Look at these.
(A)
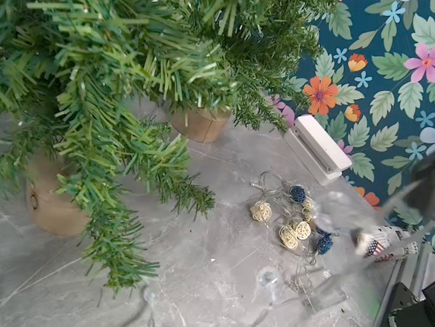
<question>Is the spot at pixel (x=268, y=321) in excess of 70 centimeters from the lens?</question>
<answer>No</answer>
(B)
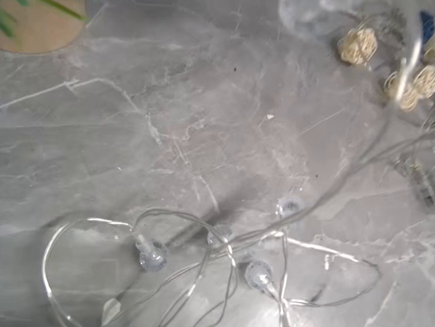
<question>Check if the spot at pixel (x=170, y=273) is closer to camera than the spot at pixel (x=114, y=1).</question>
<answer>Yes</answer>
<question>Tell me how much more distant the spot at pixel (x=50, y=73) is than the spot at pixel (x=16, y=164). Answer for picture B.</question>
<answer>About 3.3 centimeters</answer>
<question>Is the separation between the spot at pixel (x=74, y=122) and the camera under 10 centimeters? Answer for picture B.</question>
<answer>No</answer>
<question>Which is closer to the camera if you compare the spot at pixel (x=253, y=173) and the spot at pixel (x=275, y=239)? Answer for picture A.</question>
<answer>The spot at pixel (x=275, y=239)</answer>
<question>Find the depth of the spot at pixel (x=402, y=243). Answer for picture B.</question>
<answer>About 23.0 centimeters</answer>
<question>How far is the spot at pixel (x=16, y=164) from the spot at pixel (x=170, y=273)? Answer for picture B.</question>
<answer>About 10.6 centimeters</answer>
